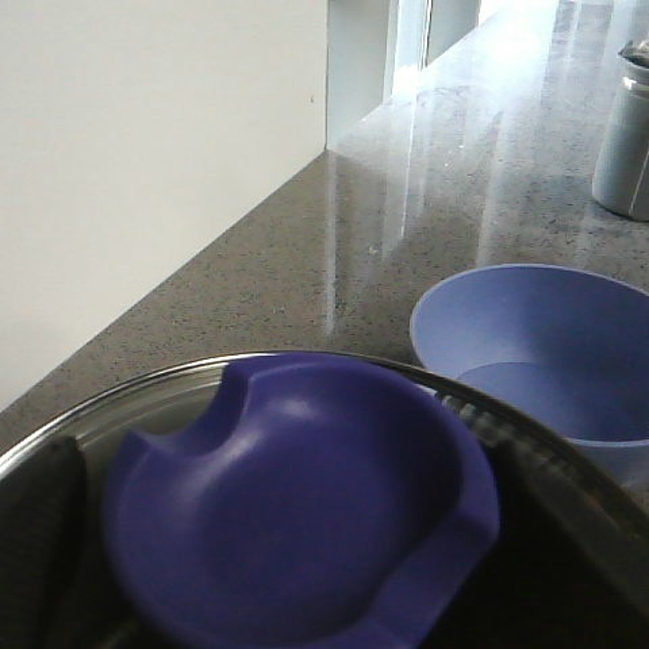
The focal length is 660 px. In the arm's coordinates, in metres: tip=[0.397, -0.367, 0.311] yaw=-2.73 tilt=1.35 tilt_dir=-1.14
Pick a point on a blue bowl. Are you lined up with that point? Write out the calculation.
Blue bowl: pixel (576, 348)
Spot straight below the gripper: (279, 487)
Error right in the picture ≈ 0.173 m
Error up in the picture ≈ 0.245 m
Picture right, in the arm's axes = (cos(yaw), sin(yaw)) = (cos(-2.73), sin(-2.73)) = (-0.916, -0.400)
Picture up, in the arm's axes = (-sin(yaw), cos(yaw)) = (0.400, -0.916)
Move = error right · picture right + error up · picture up = 0.173 · (-0.916, -0.400) + 0.245 · (0.400, -0.916) = (-0.060, -0.294) m
Goal = tip + move = (0.397, -0.367) + (-0.060, -0.294) = (0.337, -0.661) m
Distance to move = √((-0.060)² + (-0.294)²) = 0.300 m
Lined up (within 0.02 m)? 0.300 ≥ 0.02, so no
